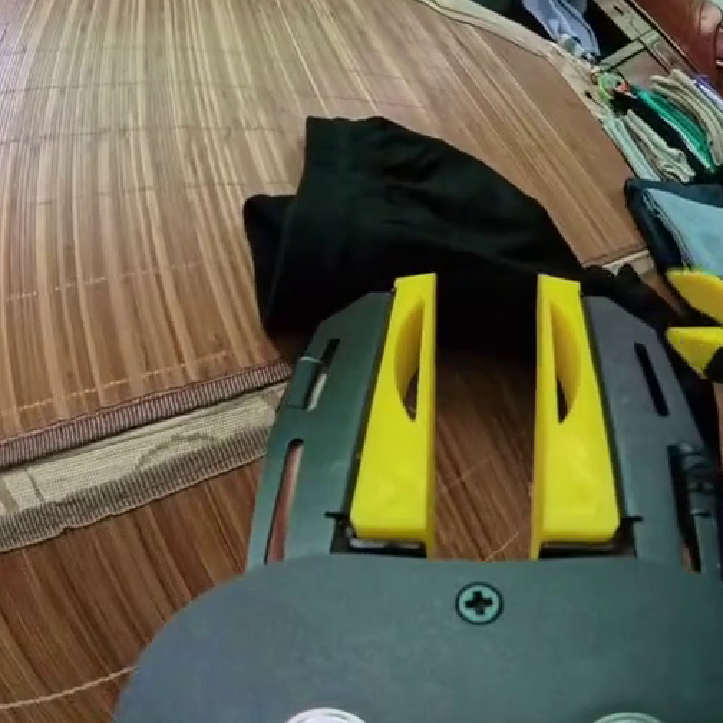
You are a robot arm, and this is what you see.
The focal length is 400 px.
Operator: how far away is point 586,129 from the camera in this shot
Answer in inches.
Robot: 28.6 inches
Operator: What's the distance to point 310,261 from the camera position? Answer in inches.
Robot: 8.7 inches
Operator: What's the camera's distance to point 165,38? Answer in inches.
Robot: 12.2 inches
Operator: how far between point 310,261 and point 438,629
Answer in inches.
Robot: 7.8 inches
